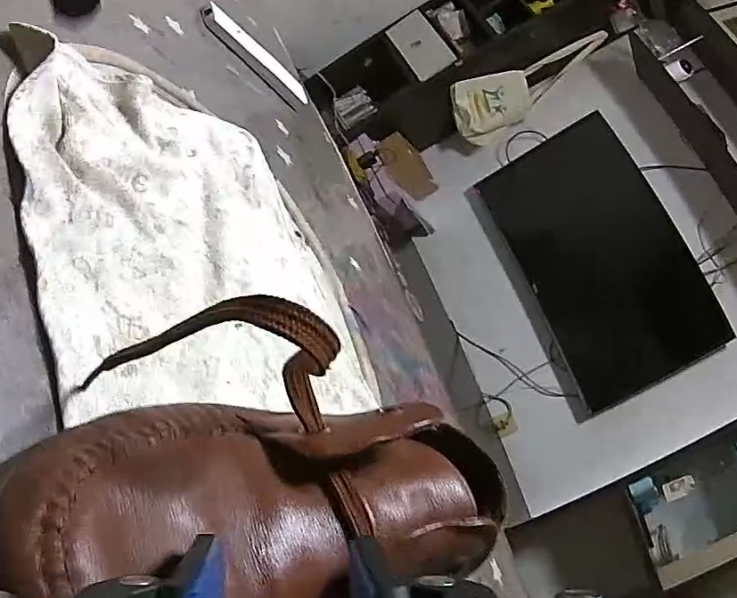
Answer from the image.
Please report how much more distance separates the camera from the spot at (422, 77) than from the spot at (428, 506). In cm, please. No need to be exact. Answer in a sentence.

The spot at (422, 77) sits 235 centimeters further back.

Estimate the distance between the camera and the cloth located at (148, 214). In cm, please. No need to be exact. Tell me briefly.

Estimated at 33 centimeters.

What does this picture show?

A tilted view of a room shows a brown leather shoe with a loose lace near the gripper, a whitish patterned cloth item on a grey star-patterned surface, and a wall unit in the background.

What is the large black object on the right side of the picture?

A flat-screen TV

